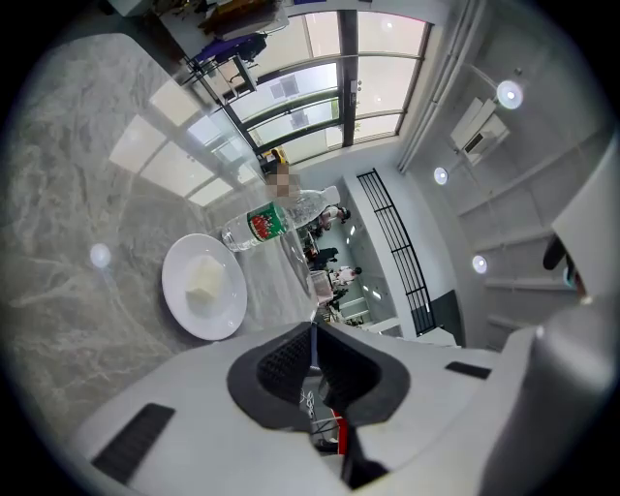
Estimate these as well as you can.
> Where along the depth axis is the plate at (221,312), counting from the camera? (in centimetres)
20
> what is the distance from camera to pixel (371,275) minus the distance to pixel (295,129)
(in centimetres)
206
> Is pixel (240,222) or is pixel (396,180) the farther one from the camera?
pixel (396,180)
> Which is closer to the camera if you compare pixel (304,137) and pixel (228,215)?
pixel (228,215)
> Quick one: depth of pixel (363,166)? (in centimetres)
459
